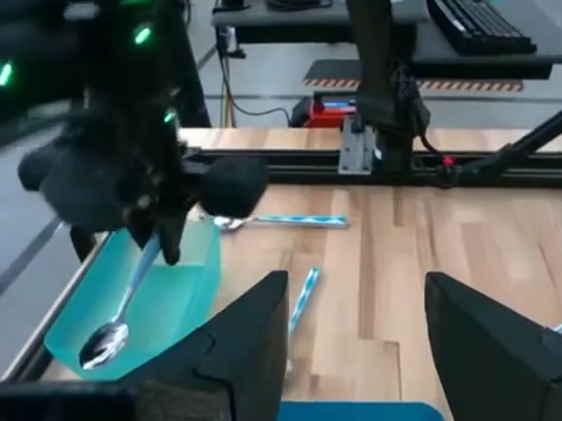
Input: I want to know how far the teal tray @ (149,303) is from the spot at pixel (30,58).
a: 34.2cm
b: 55.7cm
Output: a
Input: If you measured straight from the spot at pixel (68,183) to the spot at pixel (437,32) with a ruler, what would you get?
a: 27.8cm
b: 51.8cm
c: 179.9cm
d: 96.5cm
Output: d
Input: So how far is the spot at pixel (437,59) from the spot at pixel (142,0)?
a: 24.3cm
b: 13.6cm
c: 77.8cm
d: 43.5cm
Output: c
Input: Farther one, the spot at pixel (30,58) or the spot at pixel (437,59)?
a: the spot at pixel (437,59)
b: the spot at pixel (30,58)
Output: a
Input: Need the closer of the teal tray @ (149,303) and the spot at pixel (437,32) to the camera.
a: the spot at pixel (437,32)
b: the teal tray @ (149,303)
Output: b
Input: Determine whether the spot at pixel (283,57) or the spot at pixel (142,0) is closer to the camera.
a: the spot at pixel (283,57)
b: the spot at pixel (142,0)
Output: b
